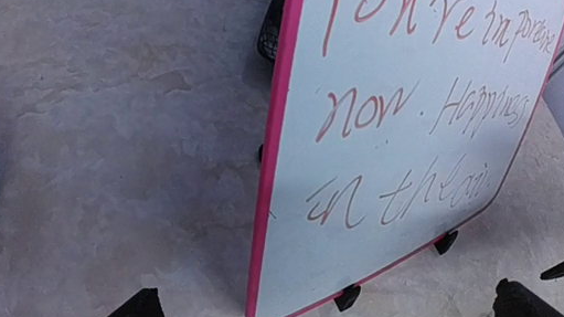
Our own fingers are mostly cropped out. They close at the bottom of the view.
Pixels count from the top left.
- Is the whiteboard at column 419, row 35 on the gripper's right or left side?
= right
- how far forward along the gripper's axis is the whiteboard at column 419, row 35 relative to the finger tips
Measure in inches.
= 5.7
